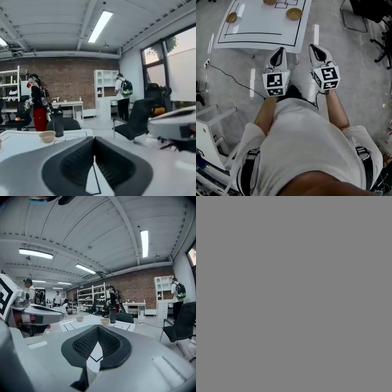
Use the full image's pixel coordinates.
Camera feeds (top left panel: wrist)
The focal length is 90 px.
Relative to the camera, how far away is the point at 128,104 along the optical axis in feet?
9.594

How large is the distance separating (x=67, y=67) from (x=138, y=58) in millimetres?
2667

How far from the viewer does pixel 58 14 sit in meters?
1.457

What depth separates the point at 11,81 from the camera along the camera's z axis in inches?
83.24

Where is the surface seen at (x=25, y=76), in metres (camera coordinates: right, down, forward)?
(-2.628, -0.758, 2.695)

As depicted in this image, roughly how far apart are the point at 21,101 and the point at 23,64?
157.5 cm

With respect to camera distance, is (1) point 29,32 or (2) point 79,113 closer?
(1) point 29,32

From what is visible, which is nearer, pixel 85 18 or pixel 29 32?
pixel 85 18

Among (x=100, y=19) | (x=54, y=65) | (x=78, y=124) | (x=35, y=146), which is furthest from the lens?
(x=54, y=65)

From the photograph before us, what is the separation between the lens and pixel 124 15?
1652 millimetres

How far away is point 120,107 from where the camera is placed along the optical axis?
2900mm

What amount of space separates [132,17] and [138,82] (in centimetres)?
201.4

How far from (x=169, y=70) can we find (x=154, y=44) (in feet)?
3.261

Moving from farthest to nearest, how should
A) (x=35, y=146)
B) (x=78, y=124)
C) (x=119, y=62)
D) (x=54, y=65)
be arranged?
1. (x=119, y=62)
2. (x=54, y=65)
3. (x=78, y=124)
4. (x=35, y=146)

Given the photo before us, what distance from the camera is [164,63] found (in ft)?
7.288

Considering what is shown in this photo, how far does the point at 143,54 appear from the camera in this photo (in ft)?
9.674

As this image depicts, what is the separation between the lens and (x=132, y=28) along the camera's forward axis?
2149 mm

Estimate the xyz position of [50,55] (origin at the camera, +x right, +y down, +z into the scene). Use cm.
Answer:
(-167.2, -151.7, 279.5)

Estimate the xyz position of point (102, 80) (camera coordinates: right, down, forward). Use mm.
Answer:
(188, -665, 3417)

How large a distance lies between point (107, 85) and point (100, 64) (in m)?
1.008

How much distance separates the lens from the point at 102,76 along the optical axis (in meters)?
3.400

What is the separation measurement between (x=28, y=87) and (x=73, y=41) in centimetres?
217.2

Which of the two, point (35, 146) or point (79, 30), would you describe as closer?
point (35, 146)
